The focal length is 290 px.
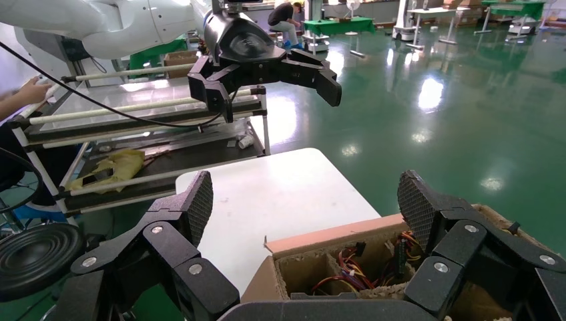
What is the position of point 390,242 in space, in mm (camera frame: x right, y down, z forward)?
(175, 130, 480)

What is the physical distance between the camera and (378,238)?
1.557 feet

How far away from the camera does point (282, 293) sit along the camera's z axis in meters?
0.377

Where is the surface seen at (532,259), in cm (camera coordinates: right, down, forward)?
(7.3, 2.8, 8.5)

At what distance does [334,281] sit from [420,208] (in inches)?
13.33

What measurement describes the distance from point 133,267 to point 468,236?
107 millimetres

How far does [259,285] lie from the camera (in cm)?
40.6

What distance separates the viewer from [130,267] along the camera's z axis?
0.090 meters

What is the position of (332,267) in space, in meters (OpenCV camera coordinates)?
(0.072, 0.155, 0.434)

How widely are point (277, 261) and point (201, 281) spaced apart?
0.373 meters

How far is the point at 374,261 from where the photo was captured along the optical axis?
0.492 metres

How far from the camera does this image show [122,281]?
0.089 metres

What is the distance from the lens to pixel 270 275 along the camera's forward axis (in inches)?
15.60

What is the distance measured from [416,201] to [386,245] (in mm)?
382

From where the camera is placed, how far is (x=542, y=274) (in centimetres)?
8.0

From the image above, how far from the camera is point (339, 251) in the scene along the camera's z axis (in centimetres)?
45.9
